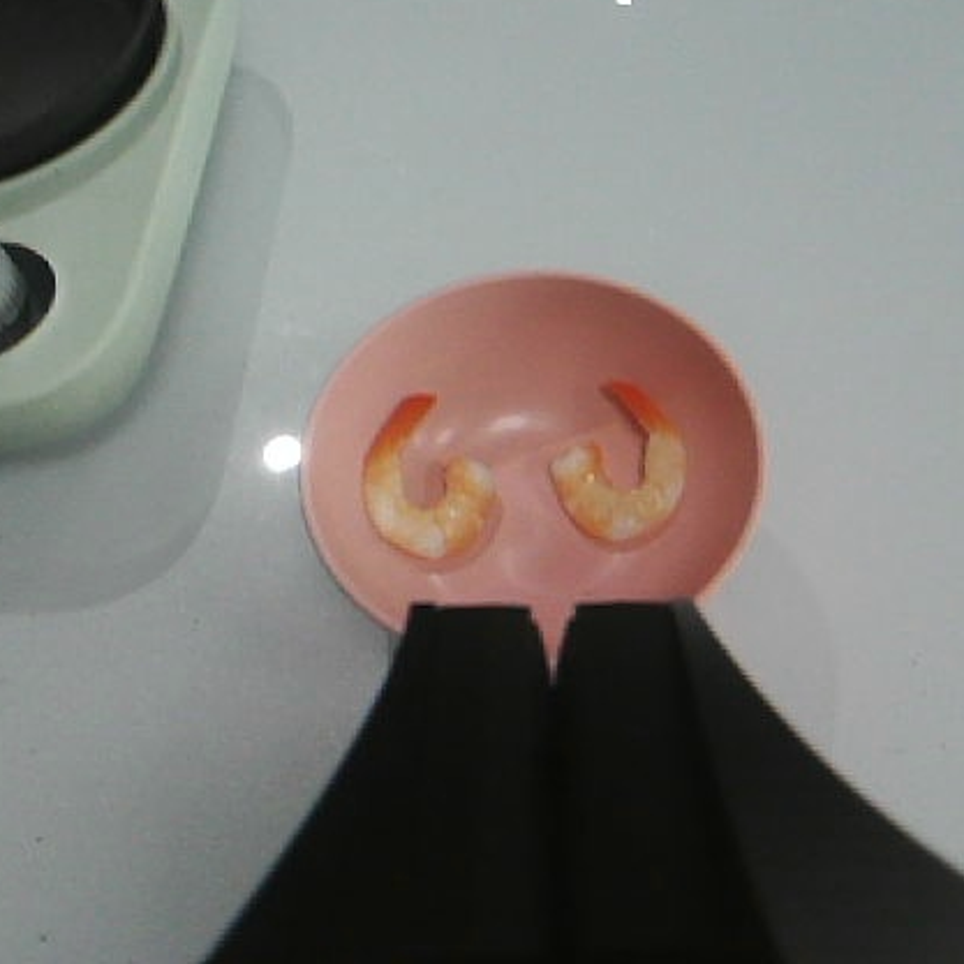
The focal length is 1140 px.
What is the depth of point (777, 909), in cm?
7.0
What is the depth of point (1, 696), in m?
0.35
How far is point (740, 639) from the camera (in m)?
0.36
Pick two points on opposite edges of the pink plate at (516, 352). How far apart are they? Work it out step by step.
Actual size ≈ 13.4 cm
Opposite edges: (318, 544), (737, 376)
Size in pixels = sqrt((737 - 318)^2 + (544 - 376)^2) = 451 px
